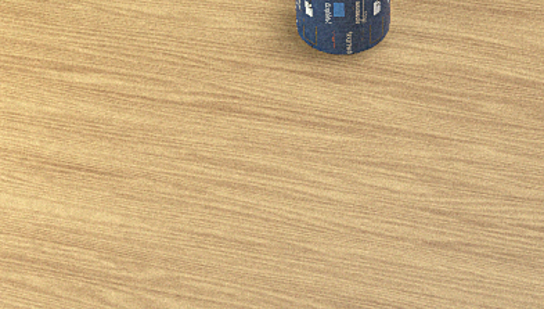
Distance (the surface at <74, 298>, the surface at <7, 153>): 0.19 m
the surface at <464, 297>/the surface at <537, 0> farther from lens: The surface at <537, 0>
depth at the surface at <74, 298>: 1.30 m
